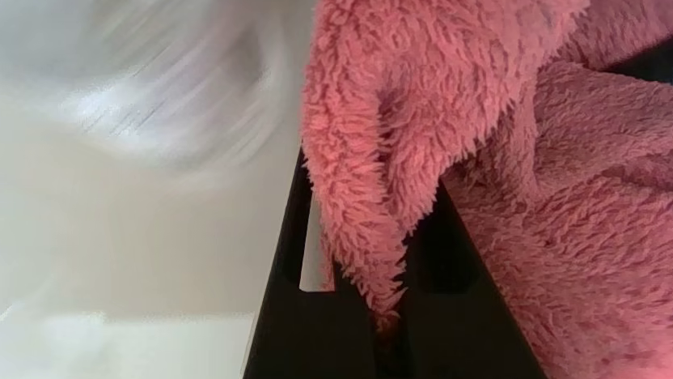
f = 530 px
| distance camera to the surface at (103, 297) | 19.0 cm |
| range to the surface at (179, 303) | 18.9 cm |
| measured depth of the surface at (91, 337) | 18.7 cm |
